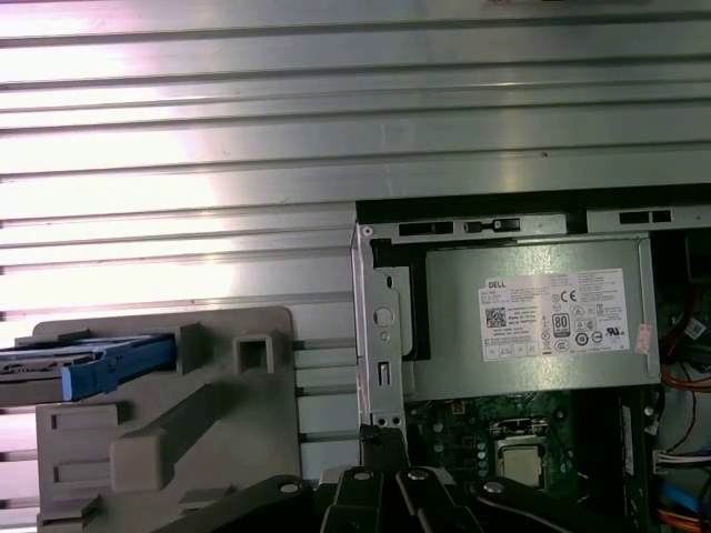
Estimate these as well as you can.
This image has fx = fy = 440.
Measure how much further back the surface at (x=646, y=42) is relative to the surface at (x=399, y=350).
Close to 18.8 cm.
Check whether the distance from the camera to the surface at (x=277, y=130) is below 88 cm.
yep
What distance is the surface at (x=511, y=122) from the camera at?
It's about 39.2 cm away.
